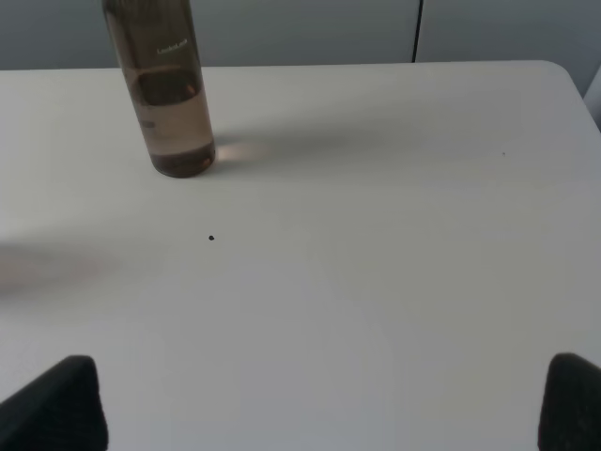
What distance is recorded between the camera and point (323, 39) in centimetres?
77.9

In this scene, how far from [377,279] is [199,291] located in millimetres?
144

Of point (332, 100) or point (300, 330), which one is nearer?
point (300, 330)

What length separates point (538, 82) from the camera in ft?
2.191

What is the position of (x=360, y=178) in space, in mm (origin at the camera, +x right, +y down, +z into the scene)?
(56, -46, 552)

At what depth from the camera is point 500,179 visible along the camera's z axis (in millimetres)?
550

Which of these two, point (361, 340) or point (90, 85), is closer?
point (361, 340)

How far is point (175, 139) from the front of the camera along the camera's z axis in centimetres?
52.4

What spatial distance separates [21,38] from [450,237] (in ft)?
2.086

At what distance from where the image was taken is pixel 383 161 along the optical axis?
0.572 metres

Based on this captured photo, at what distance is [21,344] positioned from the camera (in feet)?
1.400

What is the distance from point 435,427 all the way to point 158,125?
0.336 metres

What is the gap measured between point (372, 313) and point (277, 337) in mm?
76

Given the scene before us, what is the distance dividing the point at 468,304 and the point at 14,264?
1.217 feet

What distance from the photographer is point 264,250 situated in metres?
0.488

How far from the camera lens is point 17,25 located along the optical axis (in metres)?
0.764

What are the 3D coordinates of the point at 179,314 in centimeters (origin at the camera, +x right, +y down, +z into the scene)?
(-9.5, 6.8, 44.3)

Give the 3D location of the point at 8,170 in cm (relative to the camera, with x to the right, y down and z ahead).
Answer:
(-28.7, -5.5, 56.5)

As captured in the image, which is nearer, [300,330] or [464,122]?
[300,330]

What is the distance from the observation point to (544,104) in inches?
25.08
